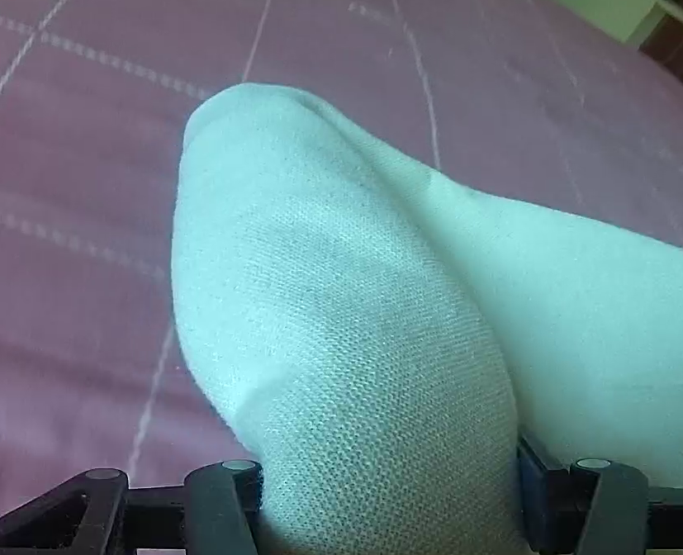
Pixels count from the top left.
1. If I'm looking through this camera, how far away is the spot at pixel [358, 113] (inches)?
The depth is 17.3 in.
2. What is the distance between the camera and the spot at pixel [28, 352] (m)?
About 0.234 m.
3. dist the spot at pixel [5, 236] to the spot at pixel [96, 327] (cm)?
The distance is about 6.7 cm.
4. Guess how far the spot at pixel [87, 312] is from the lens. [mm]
It's roughly 259 mm from the lens.
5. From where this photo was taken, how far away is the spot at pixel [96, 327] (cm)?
Roughly 25.6 cm.
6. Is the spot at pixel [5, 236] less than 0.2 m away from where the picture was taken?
no
